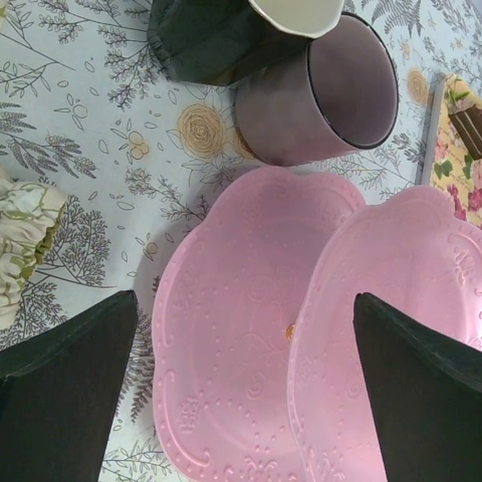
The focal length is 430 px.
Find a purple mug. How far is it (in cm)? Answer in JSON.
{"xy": [339, 115], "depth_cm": 33.4}
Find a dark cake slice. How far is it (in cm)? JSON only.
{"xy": [467, 119], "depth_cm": 49.5}
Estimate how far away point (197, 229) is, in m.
0.277
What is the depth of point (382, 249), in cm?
24.2
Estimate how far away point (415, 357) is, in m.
0.095
